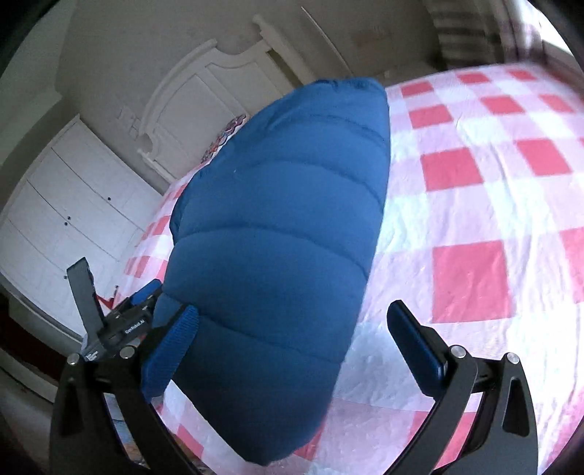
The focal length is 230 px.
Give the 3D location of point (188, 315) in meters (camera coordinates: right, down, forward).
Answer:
(-0.050, 0.037, 0.098)

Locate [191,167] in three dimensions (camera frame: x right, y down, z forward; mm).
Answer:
(-772, -572, 1560)

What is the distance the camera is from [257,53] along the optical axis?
0.778 metres

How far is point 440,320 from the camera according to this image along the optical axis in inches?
4.42

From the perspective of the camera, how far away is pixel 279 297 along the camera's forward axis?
0.112m

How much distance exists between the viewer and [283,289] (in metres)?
0.113

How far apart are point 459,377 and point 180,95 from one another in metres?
1.521

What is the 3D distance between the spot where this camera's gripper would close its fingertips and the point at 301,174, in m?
0.081

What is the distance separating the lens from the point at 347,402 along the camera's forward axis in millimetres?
115

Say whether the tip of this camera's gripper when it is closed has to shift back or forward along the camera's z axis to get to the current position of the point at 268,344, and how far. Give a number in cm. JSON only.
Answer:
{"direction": "back", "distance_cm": 2.5}

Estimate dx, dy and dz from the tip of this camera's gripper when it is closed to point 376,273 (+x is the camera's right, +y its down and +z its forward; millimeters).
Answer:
(64, -12, 33)

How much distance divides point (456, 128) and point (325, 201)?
0.195 meters

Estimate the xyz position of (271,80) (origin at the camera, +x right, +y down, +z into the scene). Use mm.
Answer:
(-97, -790, 898)

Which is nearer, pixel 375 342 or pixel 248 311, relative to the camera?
pixel 248 311

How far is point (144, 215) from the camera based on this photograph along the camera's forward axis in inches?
73.58

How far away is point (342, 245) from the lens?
133 mm

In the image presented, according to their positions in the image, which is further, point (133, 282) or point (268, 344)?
point (133, 282)

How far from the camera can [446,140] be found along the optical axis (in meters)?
0.178

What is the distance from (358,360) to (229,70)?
126.0 cm

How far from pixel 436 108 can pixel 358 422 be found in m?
0.339

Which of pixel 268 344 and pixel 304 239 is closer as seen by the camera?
pixel 268 344

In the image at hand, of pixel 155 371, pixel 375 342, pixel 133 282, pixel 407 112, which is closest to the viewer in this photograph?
pixel 155 371

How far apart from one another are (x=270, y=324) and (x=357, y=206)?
94mm

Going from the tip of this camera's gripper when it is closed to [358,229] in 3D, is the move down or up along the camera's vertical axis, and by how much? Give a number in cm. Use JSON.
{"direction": "up", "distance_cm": 4.4}

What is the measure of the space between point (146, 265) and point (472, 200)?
56.0cm

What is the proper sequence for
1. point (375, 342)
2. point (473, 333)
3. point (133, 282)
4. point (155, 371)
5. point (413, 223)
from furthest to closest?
point (133, 282), point (413, 223), point (375, 342), point (473, 333), point (155, 371)

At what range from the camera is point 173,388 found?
20.9 centimetres
